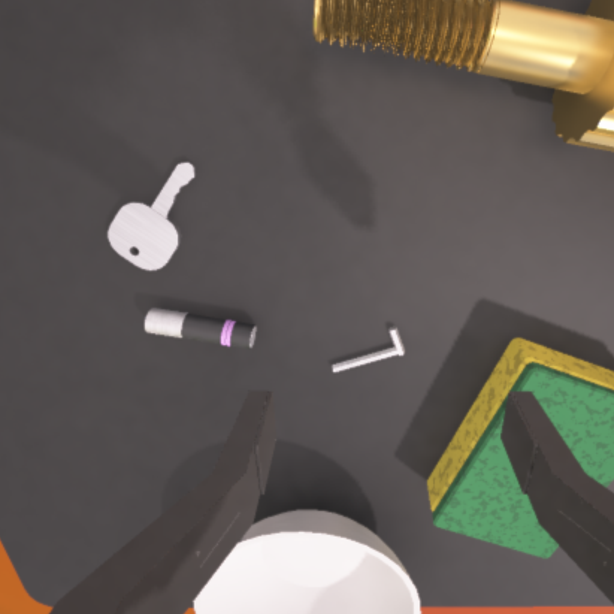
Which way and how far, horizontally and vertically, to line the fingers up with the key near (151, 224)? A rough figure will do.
Left: 90 mm and up: 38 mm.
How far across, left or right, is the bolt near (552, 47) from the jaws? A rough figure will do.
Right: 43 mm.
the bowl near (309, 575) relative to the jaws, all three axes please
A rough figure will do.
Left: 37 mm, down: 168 mm and forward: 52 mm.
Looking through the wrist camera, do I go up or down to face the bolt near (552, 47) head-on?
Up.
